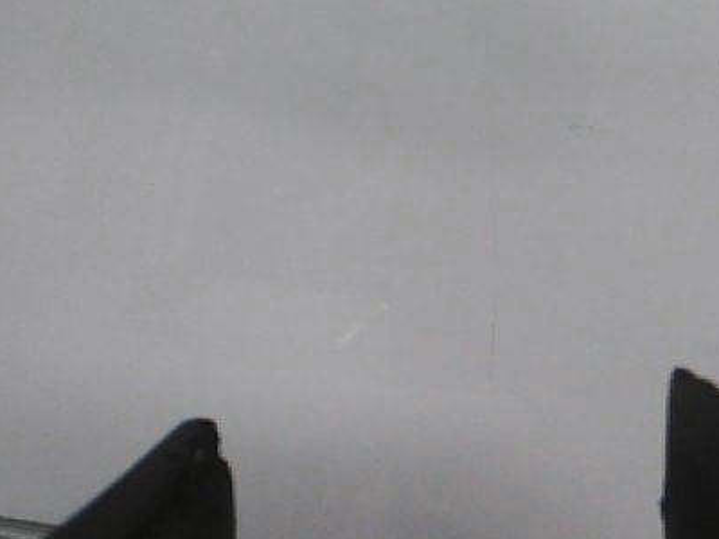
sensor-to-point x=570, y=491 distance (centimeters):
37.4
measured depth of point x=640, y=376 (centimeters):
34.6
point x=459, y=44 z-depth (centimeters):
29.9
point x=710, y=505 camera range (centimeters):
9.9
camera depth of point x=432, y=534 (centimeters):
39.6
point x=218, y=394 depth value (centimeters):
38.4
